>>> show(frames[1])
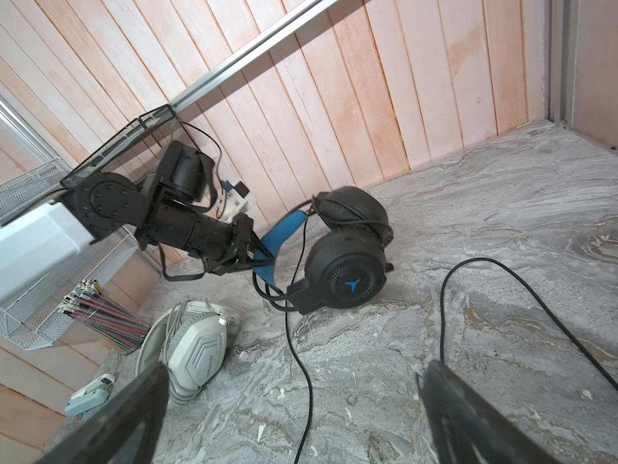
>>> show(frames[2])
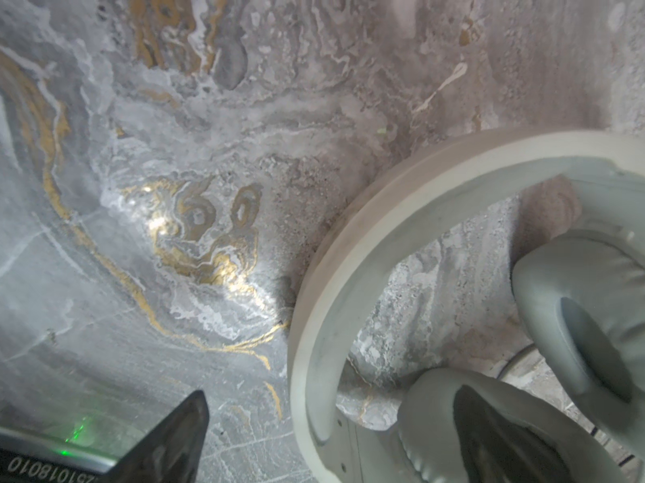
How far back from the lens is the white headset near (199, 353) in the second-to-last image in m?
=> about 0.397m
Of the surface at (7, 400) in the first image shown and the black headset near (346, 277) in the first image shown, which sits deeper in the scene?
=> the surface at (7, 400) in the first image shown
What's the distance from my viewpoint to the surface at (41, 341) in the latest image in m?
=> about 0.114m
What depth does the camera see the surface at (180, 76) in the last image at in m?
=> about 0.096m
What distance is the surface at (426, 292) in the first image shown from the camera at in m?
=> about 0.384m
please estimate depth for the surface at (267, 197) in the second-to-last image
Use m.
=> about 0.757m
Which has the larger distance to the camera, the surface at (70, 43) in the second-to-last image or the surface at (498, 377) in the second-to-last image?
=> the surface at (70, 43) in the second-to-last image
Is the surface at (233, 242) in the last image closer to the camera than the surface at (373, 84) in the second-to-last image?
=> yep
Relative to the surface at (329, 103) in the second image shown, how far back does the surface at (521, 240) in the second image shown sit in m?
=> about 0.054m
